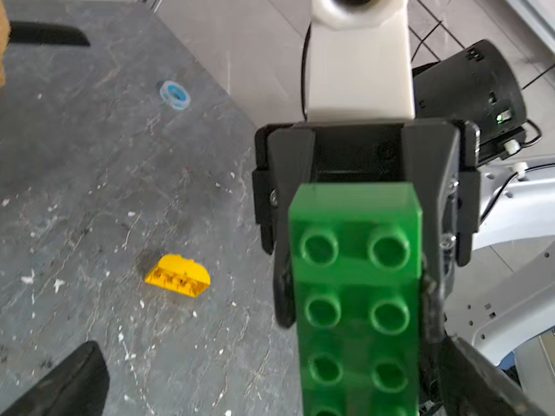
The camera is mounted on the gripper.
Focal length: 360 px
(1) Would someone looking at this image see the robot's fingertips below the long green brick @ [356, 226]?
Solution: Yes
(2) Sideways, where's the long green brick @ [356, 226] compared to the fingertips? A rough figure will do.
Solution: Right by 2 cm
